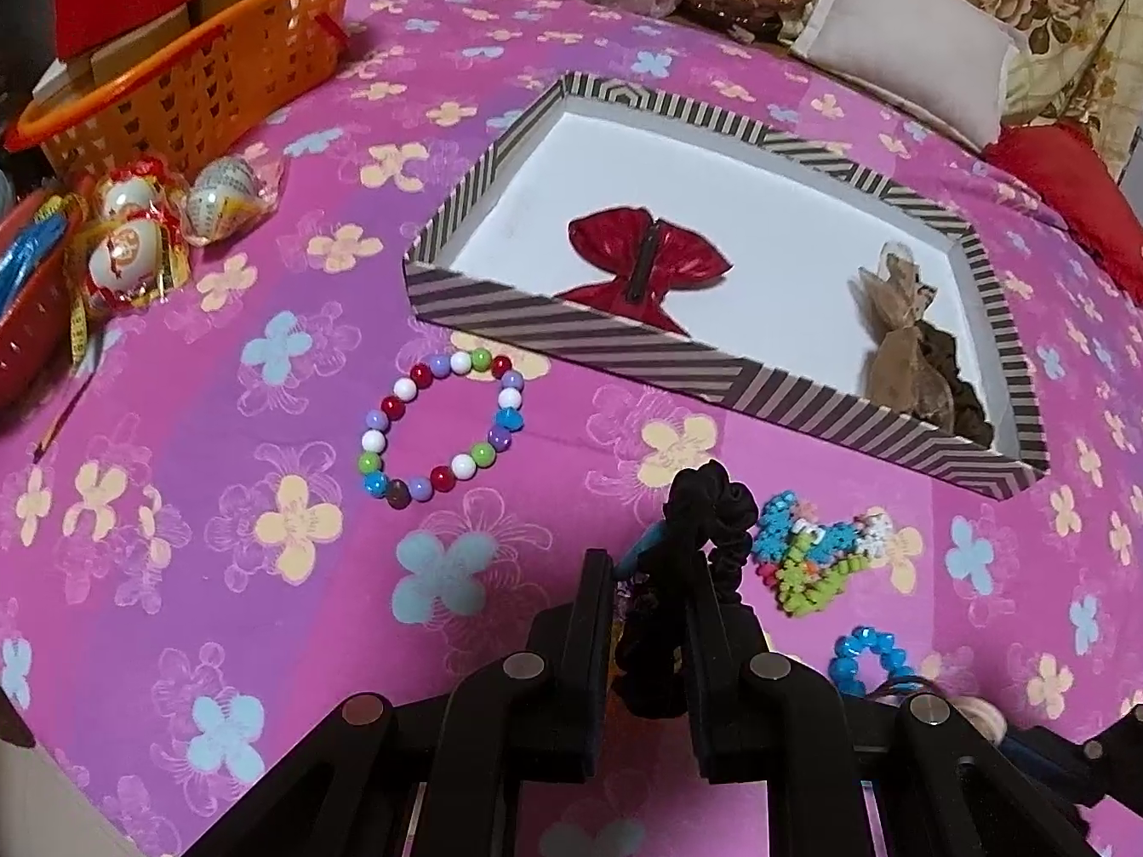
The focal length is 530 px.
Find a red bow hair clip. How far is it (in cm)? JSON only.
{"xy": [649, 257], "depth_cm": 23.9}
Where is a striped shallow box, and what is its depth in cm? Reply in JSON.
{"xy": [616, 345], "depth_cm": 20.8}
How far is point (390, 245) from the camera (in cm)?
24.2
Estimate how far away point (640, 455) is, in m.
0.21
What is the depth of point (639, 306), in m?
0.22
